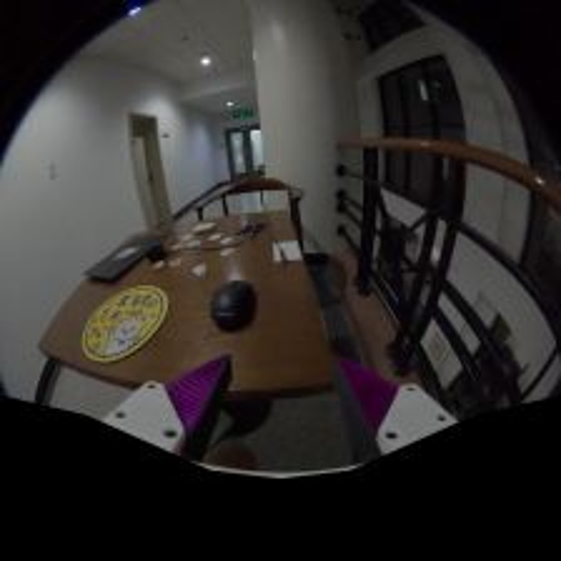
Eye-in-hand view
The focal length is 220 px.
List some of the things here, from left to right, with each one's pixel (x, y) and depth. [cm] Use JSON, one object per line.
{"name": "yellow round mouse pad", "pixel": [128, 319], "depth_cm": 33.6}
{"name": "black laptop", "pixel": [133, 251], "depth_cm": 60.3}
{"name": "black computer mouse", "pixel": [234, 304], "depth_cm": 31.5}
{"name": "wooden chair", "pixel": [259, 186], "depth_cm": 141.6}
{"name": "small white paper piece", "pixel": [291, 251], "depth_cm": 51.2}

